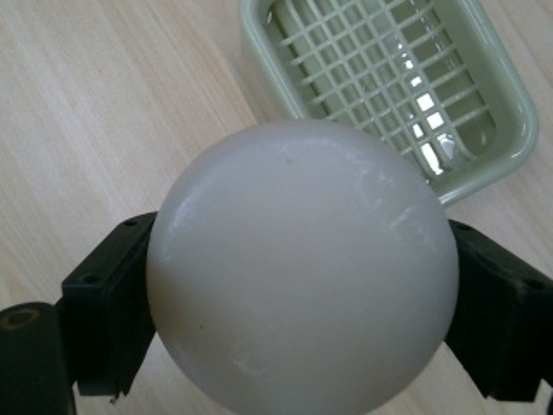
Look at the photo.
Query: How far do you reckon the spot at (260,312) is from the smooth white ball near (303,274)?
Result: approx. 1 cm
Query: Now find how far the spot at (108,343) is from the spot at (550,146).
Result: approx. 21 cm
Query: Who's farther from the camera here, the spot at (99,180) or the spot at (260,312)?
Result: the spot at (99,180)
